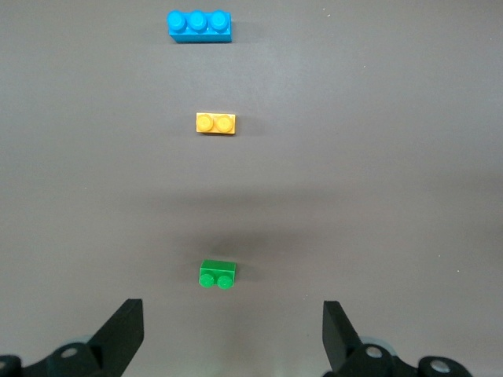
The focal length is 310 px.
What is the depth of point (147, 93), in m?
0.516
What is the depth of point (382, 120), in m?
0.532
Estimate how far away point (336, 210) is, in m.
0.565
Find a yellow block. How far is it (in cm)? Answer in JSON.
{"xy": [215, 123], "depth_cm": 49.0}
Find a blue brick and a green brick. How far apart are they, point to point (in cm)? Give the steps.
Blue brick: pixel (200, 26), depth ≈ 45.0 cm
Green brick: pixel (216, 273), depth ≈ 54.4 cm
Difference across the image ≈ 39.3 cm
Depth difference = 54.4 − 45.0 = 9.4 cm
Straight-line distance = √(difference across the image² + depth difference²) = √(39.3² + 9.4²) = 40.4 cm
